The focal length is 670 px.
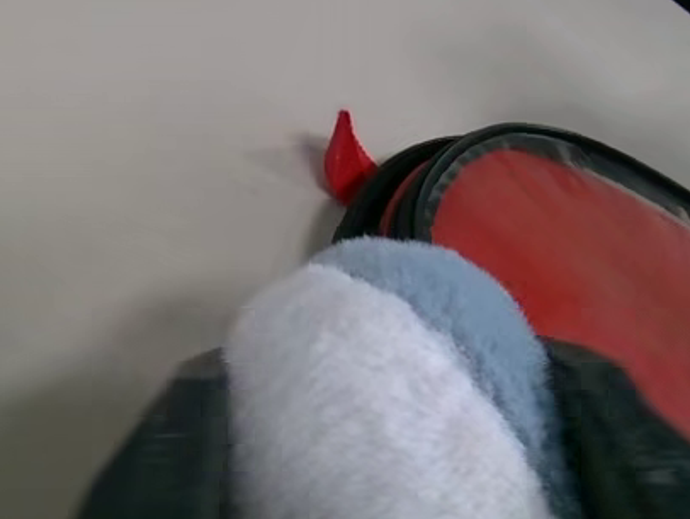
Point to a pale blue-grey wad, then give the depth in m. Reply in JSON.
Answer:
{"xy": [396, 451], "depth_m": 0.068}

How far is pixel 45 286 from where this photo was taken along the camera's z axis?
0.433 feet

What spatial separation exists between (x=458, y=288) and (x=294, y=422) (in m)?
0.027

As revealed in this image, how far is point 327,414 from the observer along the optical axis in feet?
0.236

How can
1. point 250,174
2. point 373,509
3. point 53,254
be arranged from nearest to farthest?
1. point 373,509
2. point 53,254
3. point 250,174

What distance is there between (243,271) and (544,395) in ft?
0.317

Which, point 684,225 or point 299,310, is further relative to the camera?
point 684,225

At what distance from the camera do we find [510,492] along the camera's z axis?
6.8cm

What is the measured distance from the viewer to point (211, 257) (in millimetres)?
160

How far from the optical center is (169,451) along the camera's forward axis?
0.068 meters

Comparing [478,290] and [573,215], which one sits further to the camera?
[573,215]

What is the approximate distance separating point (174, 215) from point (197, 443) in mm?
102

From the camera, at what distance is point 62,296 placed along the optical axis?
0.132 meters

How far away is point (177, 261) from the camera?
0.154 m

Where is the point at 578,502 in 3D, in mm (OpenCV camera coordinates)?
(24, 26, 70)

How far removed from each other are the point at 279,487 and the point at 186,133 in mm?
137

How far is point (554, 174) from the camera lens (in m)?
0.230

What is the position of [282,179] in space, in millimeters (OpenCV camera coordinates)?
(-18, -23, 192)
